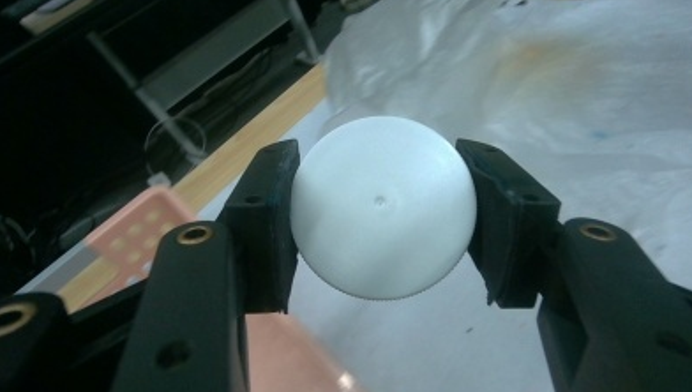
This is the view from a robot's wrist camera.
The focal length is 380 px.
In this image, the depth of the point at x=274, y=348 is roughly twenty-six centimetres.
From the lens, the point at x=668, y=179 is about twenty-four centimetres away.
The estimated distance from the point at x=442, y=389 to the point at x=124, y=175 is one hundred seventy-nine centimetres.
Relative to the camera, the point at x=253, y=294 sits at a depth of nine centimetres.
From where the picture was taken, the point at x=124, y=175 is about one hundred sixty-eight centimetres away.
